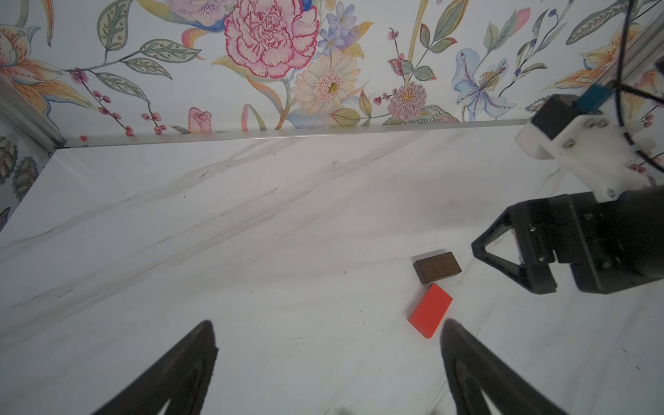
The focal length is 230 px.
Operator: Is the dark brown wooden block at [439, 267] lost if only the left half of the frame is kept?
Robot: Yes
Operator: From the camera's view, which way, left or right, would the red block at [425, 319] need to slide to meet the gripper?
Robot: Left
